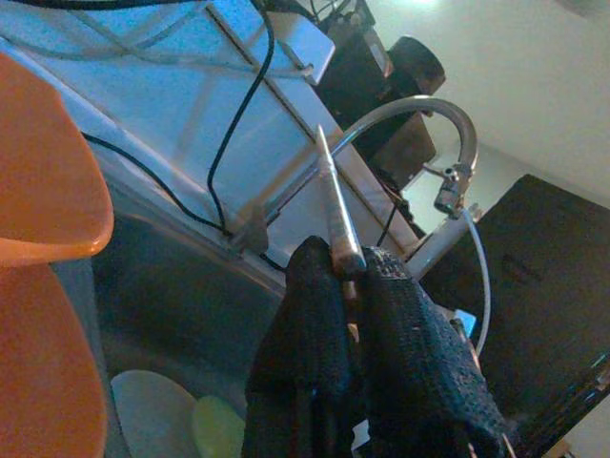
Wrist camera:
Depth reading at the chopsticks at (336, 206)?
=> The camera is 11.0 cm from the chopsticks at (336, 206).
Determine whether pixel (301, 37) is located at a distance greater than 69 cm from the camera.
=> no
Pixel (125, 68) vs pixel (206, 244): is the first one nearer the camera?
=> yes
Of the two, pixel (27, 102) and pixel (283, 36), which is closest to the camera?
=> Pretty sure it's pixel (27, 102).
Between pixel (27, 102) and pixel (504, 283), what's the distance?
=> 65.5 cm
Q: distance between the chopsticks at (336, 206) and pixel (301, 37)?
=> About 39.5 cm.
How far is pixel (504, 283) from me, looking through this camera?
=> The depth is 62.9 cm.
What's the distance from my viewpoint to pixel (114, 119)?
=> 43.6 cm or so.
